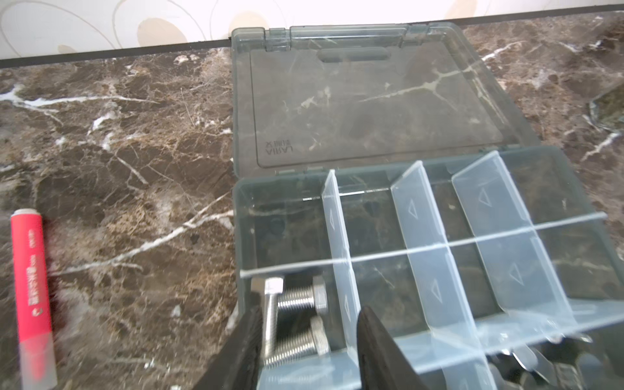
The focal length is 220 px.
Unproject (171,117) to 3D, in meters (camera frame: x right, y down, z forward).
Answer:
(-0.148, -0.077, 0.235)

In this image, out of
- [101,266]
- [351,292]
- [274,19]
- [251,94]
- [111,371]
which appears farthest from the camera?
[274,19]

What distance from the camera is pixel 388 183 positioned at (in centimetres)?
21.9

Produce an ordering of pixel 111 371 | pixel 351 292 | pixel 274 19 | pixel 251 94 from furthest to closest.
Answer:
pixel 274 19 → pixel 251 94 → pixel 111 371 → pixel 351 292

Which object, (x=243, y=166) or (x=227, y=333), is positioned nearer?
(x=227, y=333)

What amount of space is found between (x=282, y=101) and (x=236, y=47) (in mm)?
87

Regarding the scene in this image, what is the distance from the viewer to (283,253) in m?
0.198

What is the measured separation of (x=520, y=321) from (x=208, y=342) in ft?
0.806

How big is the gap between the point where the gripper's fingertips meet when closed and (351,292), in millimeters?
57

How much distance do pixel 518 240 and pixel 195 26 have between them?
40.9cm

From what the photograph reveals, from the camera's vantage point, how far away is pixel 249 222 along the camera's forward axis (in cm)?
20.3

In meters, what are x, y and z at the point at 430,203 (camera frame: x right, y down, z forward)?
(0.092, 0.006, 0.165)

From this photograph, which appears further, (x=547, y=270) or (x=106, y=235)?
(x=106, y=235)

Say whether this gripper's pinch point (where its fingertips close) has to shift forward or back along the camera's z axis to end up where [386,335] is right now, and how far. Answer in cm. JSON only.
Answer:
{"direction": "back", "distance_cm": 2.0}

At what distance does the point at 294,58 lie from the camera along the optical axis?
0.898ft

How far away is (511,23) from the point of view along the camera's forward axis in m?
0.337

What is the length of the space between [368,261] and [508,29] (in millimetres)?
404

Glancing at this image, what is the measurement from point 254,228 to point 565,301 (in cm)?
23.7

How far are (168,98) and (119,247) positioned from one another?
0.151 meters

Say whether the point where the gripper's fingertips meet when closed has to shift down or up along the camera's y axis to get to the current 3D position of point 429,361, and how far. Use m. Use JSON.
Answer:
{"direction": "down", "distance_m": 0.046}

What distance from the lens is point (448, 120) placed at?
265 mm

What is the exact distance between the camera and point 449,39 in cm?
30.3

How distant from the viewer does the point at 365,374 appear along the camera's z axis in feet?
0.270

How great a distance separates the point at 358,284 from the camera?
0.194 metres

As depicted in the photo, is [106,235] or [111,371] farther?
[106,235]

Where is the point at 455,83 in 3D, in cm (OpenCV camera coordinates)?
(19.1, -13.6, 28.5)

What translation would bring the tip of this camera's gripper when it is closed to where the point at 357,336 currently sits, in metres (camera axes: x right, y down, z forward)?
(0.022, 0.007, 0.001)
